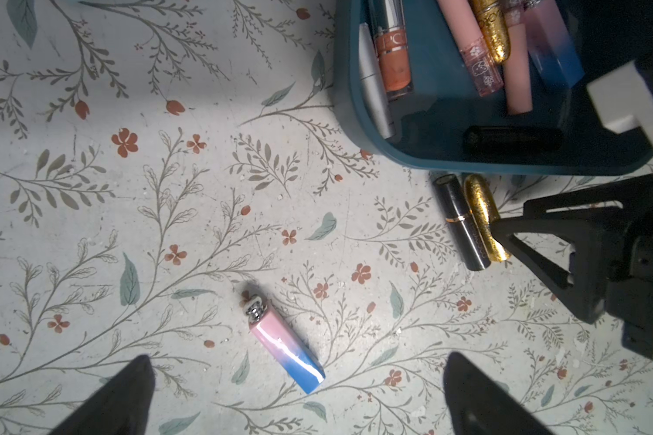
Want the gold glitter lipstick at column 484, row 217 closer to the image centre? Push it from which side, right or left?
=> right
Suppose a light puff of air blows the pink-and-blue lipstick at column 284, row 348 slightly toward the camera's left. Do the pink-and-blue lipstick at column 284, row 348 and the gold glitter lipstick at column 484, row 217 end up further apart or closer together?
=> further apart
